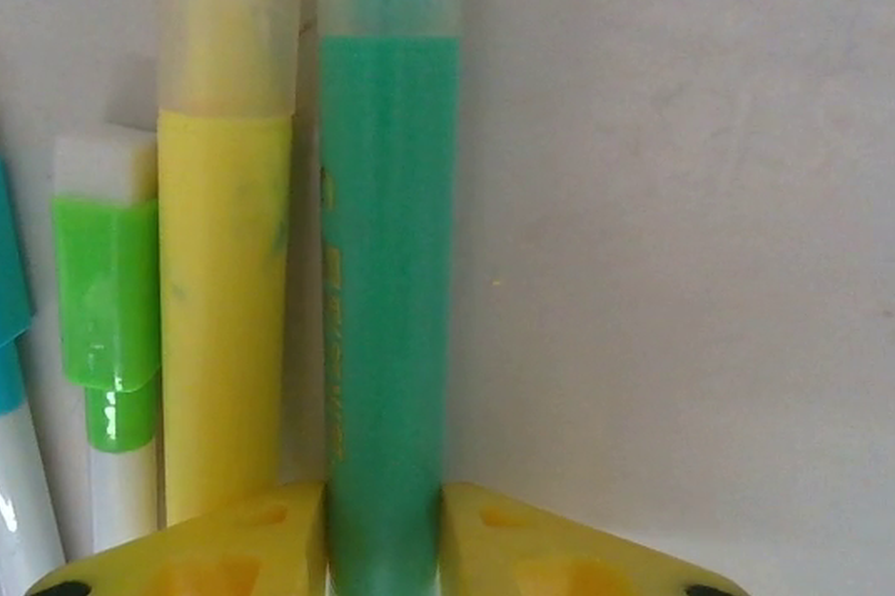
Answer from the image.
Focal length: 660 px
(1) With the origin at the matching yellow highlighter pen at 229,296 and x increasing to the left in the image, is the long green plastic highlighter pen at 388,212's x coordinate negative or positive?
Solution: negative
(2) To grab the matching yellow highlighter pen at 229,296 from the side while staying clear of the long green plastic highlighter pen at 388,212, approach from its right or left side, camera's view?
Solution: left
